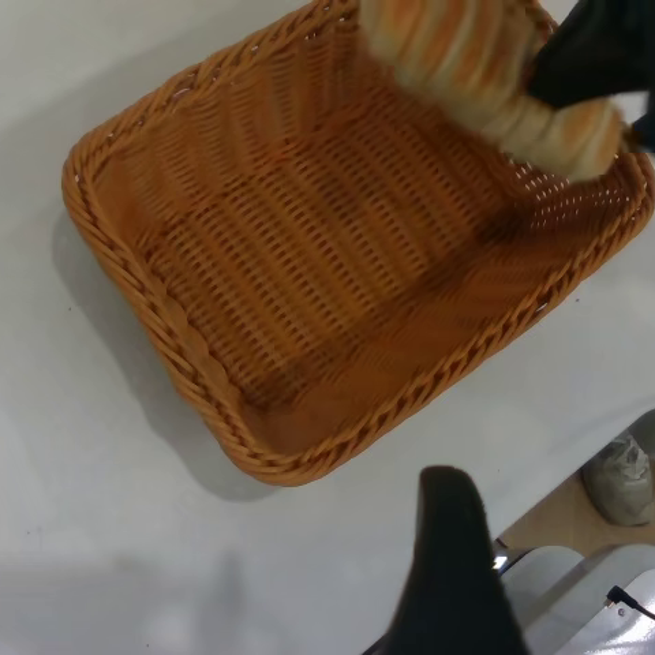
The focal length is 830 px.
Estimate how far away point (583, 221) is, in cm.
50.1
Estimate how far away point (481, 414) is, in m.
0.524
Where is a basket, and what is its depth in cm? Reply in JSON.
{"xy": [324, 253], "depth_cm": 50.7}
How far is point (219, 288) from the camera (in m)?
0.485
